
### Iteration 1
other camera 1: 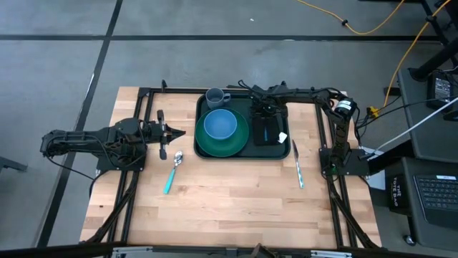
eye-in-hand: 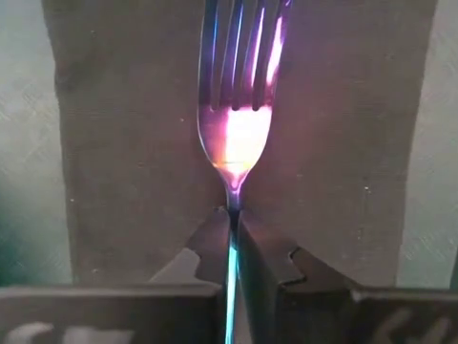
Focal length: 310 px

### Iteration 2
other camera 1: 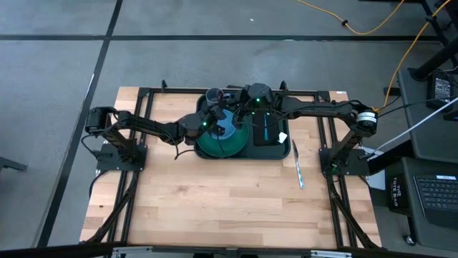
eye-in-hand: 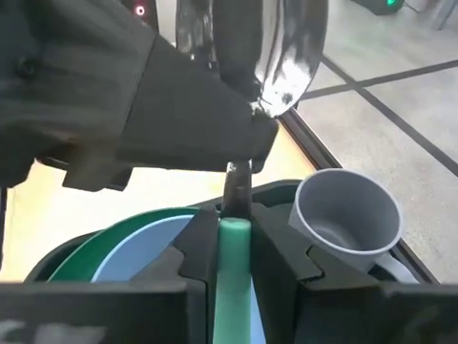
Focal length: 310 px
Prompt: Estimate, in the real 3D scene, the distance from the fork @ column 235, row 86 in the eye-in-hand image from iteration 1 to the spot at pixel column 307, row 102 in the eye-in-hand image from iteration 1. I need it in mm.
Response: The fork @ column 235, row 86 in the eye-in-hand image from iteration 1 and the spot at pixel column 307, row 102 in the eye-in-hand image from iteration 1 are 24 mm apart.


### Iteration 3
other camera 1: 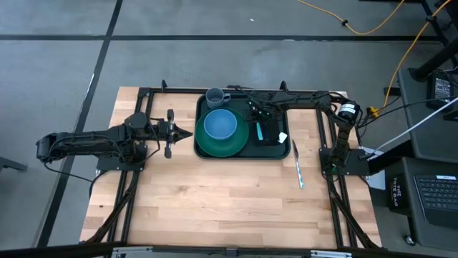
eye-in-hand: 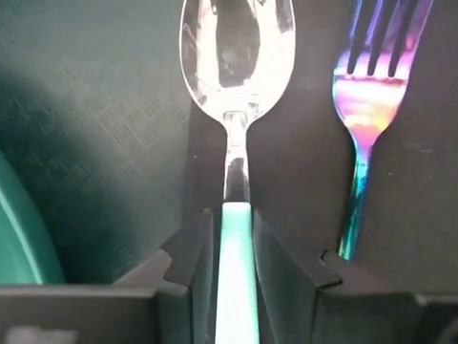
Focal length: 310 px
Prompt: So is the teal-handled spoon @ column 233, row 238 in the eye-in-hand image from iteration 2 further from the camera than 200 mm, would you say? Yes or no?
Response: No.

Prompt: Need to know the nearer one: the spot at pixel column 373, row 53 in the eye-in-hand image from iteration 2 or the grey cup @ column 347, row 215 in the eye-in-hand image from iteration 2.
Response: Looking at the spot at pixel column 373, row 53 in the eye-in-hand image from iteration 2 and the grey cup @ column 347, row 215 in the eye-in-hand image from iteration 2, the camera sits closer to the grey cup @ column 347, row 215 in the eye-in-hand image from iteration 2.

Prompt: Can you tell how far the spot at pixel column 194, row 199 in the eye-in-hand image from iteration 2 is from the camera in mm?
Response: The spot at pixel column 194, row 199 in the eye-in-hand image from iteration 2 is at a depth of 378 mm.

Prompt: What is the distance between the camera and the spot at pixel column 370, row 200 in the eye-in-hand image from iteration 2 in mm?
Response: Along the camera's viewing axis, the spot at pixel column 370, row 200 in the eye-in-hand image from iteration 2 is 289 mm out.

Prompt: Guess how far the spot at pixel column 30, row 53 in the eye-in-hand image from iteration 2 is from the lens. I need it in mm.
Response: The camera sees the spot at pixel column 30, row 53 in the eye-in-hand image from iteration 2 at a depth of 71 mm.

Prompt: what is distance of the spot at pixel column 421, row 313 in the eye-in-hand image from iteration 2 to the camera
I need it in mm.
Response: Along the camera's viewing axis, the spot at pixel column 421, row 313 in the eye-in-hand image from iteration 2 is 36 mm out.

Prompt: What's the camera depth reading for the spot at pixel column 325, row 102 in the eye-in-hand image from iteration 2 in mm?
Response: The camera sees the spot at pixel column 325, row 102 in the eye-in-hand image from iteration 2 at a depth of 1960 mm.

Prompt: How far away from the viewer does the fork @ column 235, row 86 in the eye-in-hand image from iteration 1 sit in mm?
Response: Seen from the camera, the fork @ column 235, row 86 in the eye-in-hand image from iteration 1 lies at a depth of 97 mm.

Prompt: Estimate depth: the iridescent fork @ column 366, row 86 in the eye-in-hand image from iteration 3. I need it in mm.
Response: The range from the camera to the iridescent fork @ column 366, row 86 in the eye-in-hand image from iteration 3 is 102 mm.

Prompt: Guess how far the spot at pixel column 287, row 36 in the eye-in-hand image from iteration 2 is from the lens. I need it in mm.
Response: The range from the camera to the spot at pixel column 287, row 36 in the eye-in-hand image from iteration 2 is 95 mm.

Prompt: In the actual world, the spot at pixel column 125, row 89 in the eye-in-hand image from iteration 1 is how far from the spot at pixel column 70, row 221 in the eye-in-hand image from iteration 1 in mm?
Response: The real-world distance between the spot at pixel column 125, row 89 in the eye-in-hand image from iteration 1 and the spot at pixel column 70, row 221 in the eye-in-hand image from iteration 1 is approximately 51 mm.

